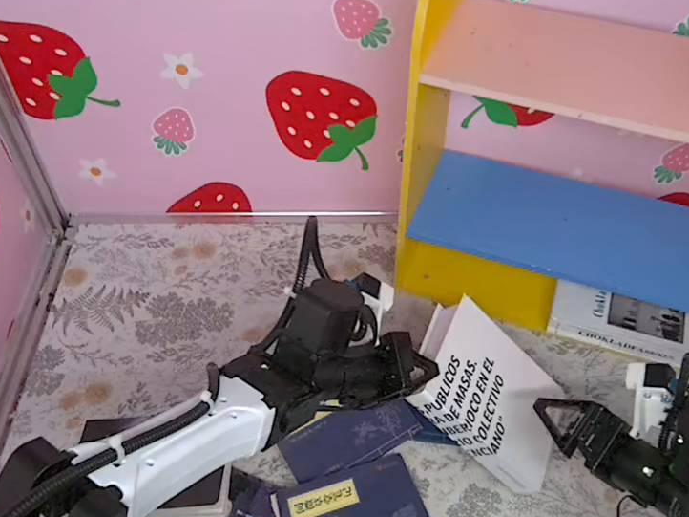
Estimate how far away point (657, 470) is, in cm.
73.1
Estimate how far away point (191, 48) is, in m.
1.03
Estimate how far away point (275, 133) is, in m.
1.15
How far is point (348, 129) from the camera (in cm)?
114.9
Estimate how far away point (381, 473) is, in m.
0.93
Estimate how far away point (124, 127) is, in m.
1.13
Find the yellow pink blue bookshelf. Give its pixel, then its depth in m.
(490, 232), 1.038 m
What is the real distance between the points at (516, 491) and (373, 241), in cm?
49.6
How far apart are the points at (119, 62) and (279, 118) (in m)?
0.26
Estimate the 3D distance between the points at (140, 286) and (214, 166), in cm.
23.9
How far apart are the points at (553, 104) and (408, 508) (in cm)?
52.9
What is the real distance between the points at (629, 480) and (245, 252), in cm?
71.1
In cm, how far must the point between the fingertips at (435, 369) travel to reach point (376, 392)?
10.9
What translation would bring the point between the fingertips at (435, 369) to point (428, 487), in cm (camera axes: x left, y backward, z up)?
-0.1, -9.2, -16.8
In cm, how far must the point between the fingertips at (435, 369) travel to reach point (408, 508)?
20.0
